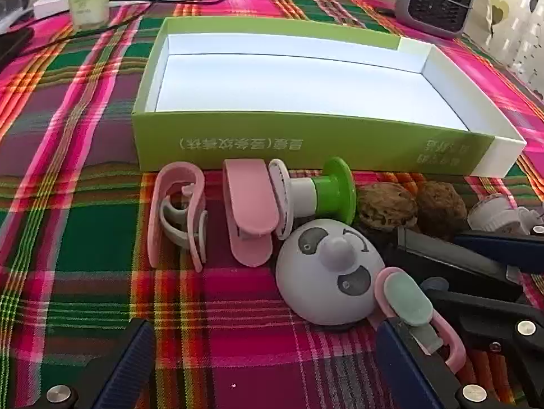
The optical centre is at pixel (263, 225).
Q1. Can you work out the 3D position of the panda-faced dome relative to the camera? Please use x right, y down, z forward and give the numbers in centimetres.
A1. (2.3, 1.4, 12.3)

